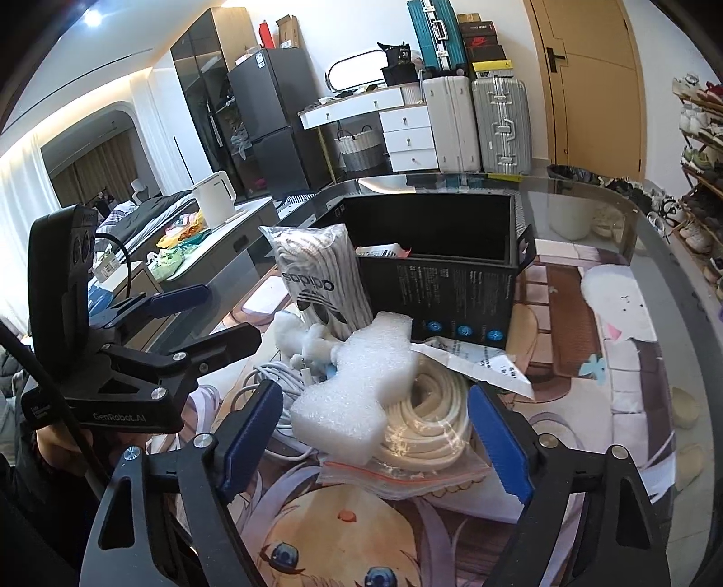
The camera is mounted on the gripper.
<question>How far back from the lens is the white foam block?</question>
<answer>The depth is 4.7 in.</answer>
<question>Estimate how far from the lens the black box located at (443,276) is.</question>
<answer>Roughly 6.1 in from the viewpoint.</answer>
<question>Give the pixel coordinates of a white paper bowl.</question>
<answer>This photo doesn't show any white paper bowl.</answer>
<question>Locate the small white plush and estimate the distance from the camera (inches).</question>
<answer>(298,334), 8.1 in</answer>
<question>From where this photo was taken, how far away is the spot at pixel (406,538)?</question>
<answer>That's 4.4 in.</answer>
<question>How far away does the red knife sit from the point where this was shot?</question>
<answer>This photo doesn't show any red knife.</answer>
